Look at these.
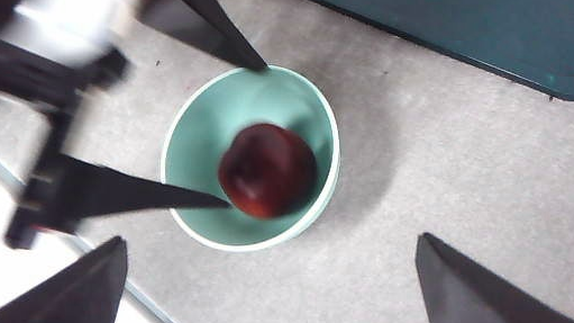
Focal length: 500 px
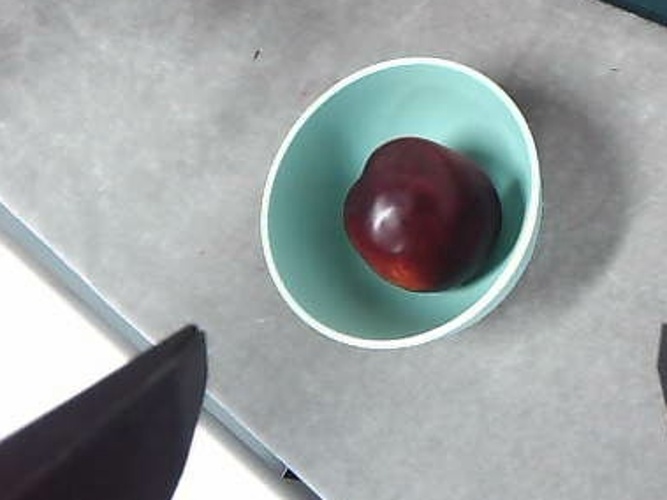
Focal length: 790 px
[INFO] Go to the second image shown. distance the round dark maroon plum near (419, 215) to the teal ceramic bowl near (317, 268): 6.1cm
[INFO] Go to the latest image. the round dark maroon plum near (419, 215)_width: 6.2cm
